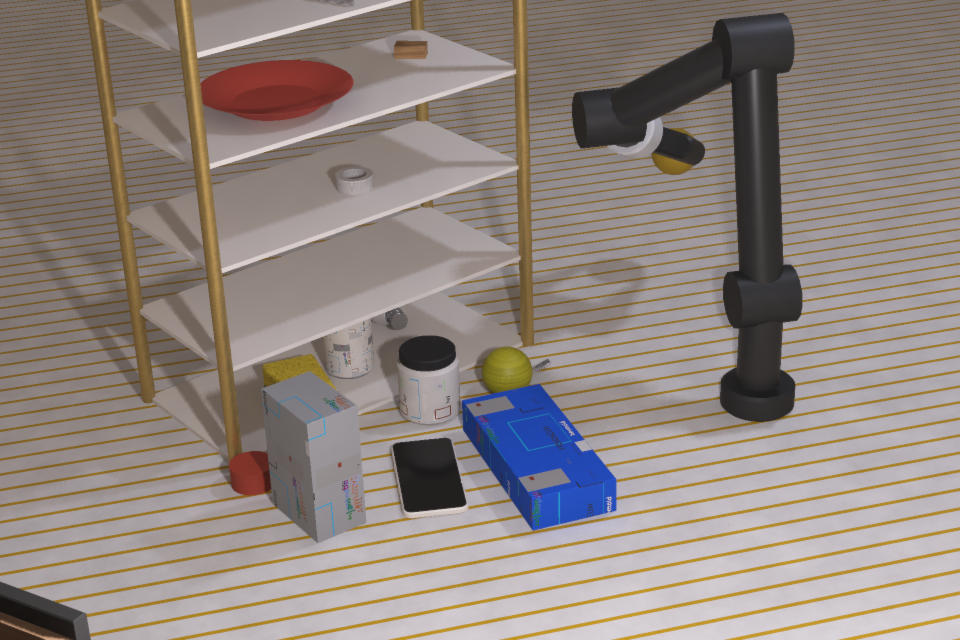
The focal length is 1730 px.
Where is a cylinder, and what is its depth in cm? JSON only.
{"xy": [250, 473], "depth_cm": 207.8}
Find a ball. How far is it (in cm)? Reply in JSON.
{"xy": [506, 370], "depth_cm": 223.2}
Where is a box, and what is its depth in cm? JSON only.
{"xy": [539, 457], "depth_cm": 205.7}
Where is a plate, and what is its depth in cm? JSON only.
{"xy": [275, 89], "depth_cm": 216.0}
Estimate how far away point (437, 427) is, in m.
2.212
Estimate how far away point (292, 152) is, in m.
3.049
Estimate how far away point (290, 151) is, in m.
3.053
